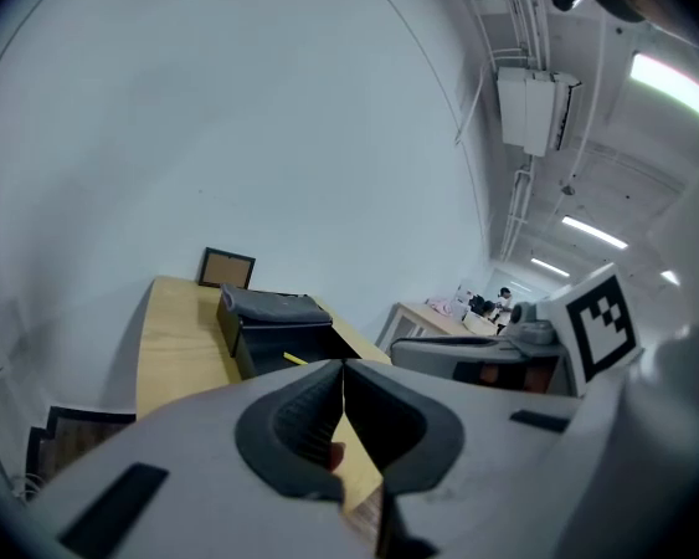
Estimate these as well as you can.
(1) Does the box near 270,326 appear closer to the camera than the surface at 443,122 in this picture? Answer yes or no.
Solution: Yes.
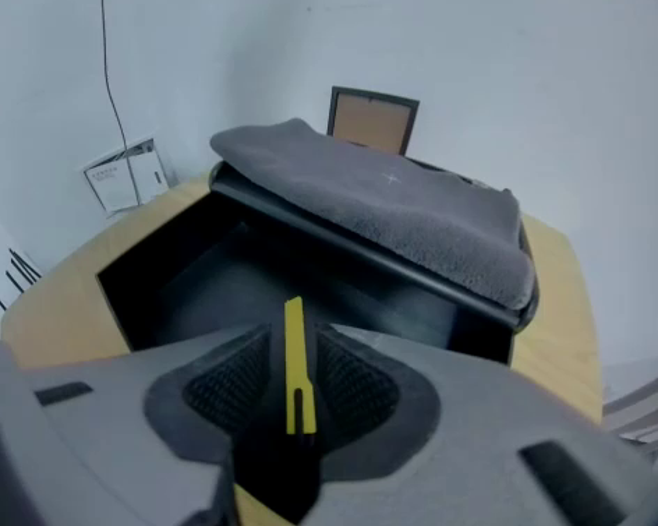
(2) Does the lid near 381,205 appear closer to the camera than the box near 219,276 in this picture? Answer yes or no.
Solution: Yes.
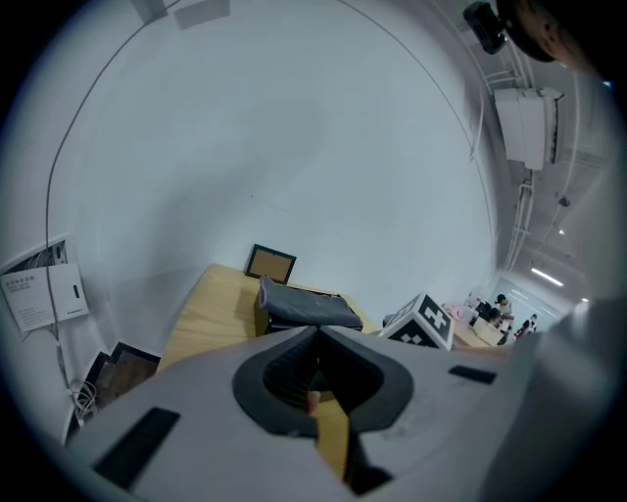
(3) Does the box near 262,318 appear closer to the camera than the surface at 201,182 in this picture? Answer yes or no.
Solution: Yes.
